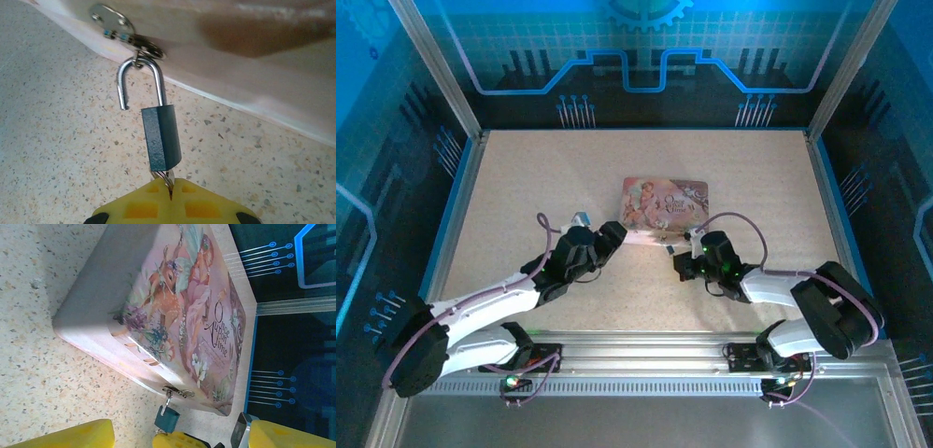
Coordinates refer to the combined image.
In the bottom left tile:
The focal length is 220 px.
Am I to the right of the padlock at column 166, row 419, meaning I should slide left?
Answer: yes
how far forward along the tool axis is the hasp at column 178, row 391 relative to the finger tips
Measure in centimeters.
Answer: ~12.4 cm
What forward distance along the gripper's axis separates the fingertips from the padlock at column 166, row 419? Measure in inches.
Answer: ~4.5 in
